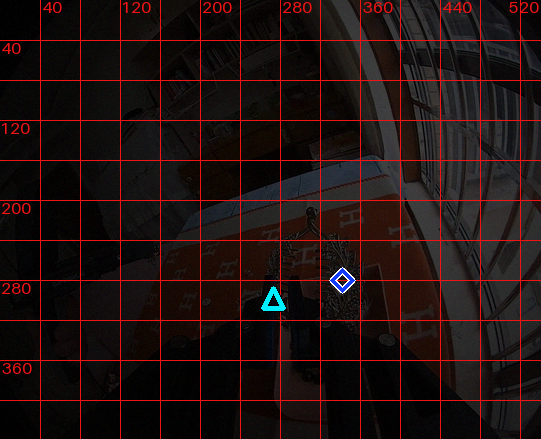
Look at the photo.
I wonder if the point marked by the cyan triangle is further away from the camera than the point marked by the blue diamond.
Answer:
no
